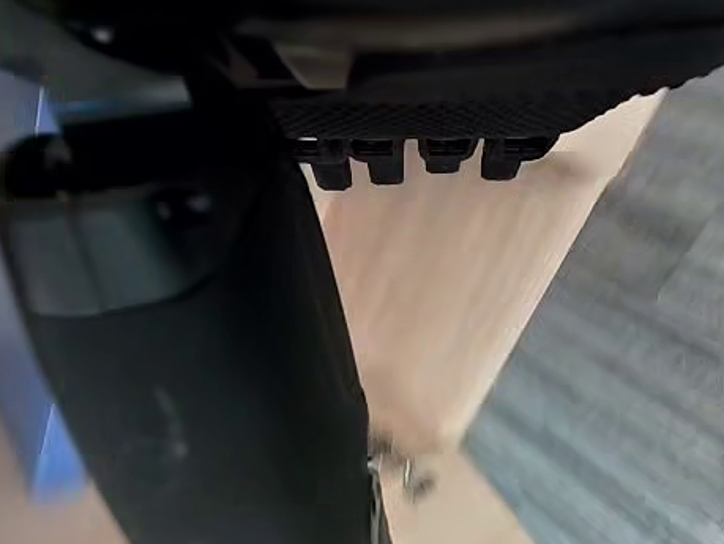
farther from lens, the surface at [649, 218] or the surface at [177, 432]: surface at [649, 218]
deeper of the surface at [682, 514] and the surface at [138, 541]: surface at [682, 514]
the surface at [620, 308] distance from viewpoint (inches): 21
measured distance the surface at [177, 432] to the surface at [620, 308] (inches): 23
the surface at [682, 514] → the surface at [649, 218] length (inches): 14
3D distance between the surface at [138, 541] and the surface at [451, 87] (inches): 3
